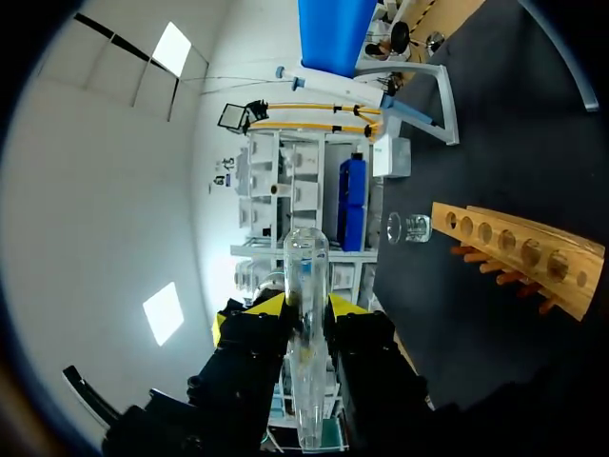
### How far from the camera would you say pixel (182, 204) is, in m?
The range from the camera to pixel (182, 204) is 2.158 meters.

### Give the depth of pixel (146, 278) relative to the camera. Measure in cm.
From the viewpoint of this photo, pixel (146, 278) is 148.4 centimeters away.

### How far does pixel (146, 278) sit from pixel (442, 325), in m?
The distance from pixel (442, 325) to pixel (146, 278) is 2.280 meters.

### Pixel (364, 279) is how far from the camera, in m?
From the viewpoint of this photo, pixel (364, 279) is 2.139 meters away.

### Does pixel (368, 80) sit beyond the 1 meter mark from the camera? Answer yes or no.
Yes

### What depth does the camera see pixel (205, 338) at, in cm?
Along the camera's viewing axis, pixel (205, 338) is 253.6 centimeters out.

